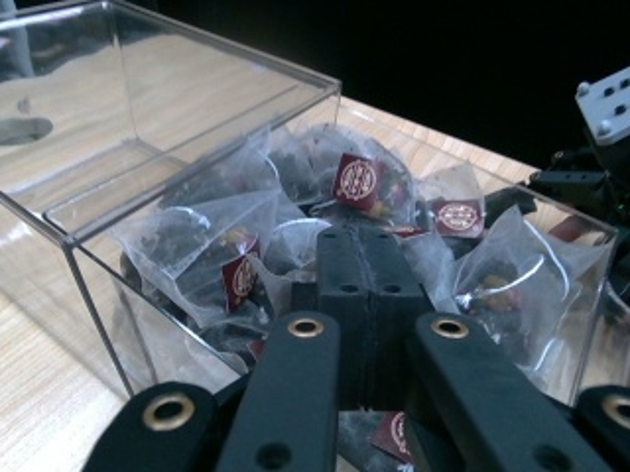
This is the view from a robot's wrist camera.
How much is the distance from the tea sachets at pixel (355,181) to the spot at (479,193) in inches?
They're about 2.4 inches apart.
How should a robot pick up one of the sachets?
Pinch it gently so the thin mesh doesn't tear.
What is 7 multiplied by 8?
Seven multiplied by eight is 56.
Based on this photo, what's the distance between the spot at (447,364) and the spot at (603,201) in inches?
Estimated: 9.2 inches.
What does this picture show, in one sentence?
It shows a black robotic gripper in front of a clear box filled with mesh sachets that have dark red tags.
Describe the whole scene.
A clear box holding many translucent pyramid-shaped sachets with dark red tags sits on a light wood-grain surface. Black gripper jaws reach in from the bottom of the view, and the background is very dark.
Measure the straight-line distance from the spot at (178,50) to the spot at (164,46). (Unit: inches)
They're about 0.5 inches apart.
